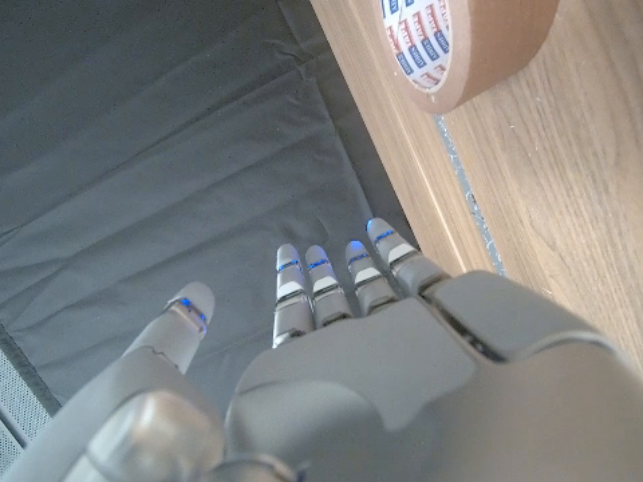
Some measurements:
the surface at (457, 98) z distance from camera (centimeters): 17.1
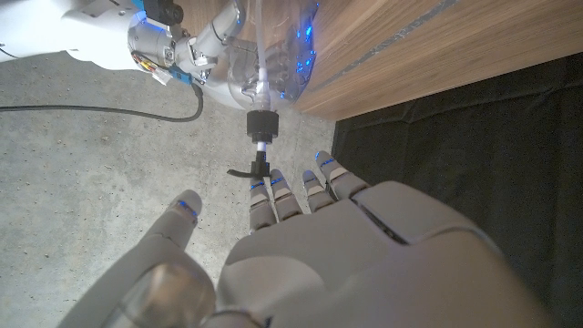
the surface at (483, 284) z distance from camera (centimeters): 4.8
